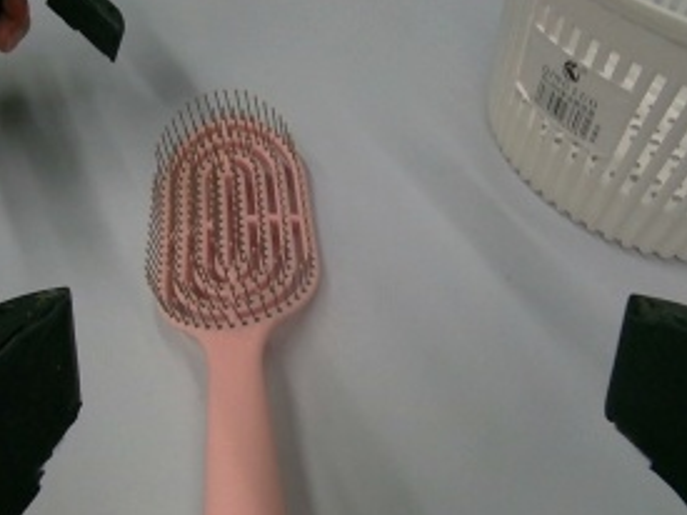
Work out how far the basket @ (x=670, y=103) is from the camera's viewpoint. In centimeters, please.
I'd estimate 18.1 cm.
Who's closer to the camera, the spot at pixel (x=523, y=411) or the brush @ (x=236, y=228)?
I'd say the spot at pixel (x=523, y=411).
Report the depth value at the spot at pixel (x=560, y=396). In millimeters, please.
207 mm or so.
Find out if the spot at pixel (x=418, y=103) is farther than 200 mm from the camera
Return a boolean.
true
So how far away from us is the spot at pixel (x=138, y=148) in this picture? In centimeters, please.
Estimated at 28.5 cm.
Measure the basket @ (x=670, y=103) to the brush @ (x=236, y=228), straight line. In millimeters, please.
Somewhere around 164 mm.
